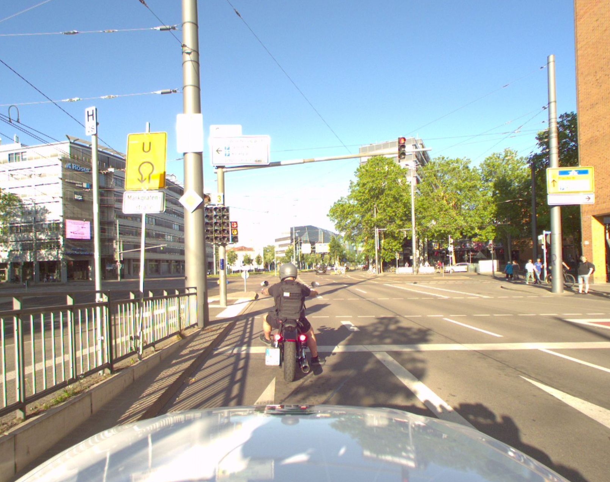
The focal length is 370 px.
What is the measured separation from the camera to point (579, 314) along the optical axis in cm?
1137

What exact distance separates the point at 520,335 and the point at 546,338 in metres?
0.49

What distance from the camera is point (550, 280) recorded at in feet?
71.8

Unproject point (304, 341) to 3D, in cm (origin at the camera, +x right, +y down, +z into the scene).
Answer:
(-3, 130, 477)

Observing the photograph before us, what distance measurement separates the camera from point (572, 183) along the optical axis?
1908cm

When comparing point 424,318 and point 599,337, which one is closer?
point 599,337

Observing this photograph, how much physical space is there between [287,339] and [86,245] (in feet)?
241

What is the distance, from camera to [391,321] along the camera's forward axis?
9940 millimetres

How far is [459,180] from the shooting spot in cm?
6179

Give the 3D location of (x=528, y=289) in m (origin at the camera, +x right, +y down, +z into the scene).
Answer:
(11.68, 2.61, 20.16)

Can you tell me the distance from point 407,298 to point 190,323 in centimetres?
1183

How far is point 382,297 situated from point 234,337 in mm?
11128

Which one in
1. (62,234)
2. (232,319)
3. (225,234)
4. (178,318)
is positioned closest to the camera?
(178,318)

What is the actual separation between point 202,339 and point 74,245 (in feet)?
227

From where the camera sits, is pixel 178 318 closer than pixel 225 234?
Yes

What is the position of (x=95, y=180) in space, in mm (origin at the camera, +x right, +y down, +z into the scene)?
(-2426, -685, 4133)

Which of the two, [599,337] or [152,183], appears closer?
[152,183]

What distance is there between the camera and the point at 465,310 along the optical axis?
1255 cm

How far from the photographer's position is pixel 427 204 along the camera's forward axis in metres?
63.3

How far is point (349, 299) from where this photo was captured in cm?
1656

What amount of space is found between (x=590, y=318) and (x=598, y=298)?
7075mm

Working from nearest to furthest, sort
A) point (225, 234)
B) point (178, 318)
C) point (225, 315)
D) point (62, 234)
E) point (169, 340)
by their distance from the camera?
point (169, 340) < point (178, 318) < point (225, 315) < point (225, 234) < point (62, 234)

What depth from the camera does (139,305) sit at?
48.6 feet
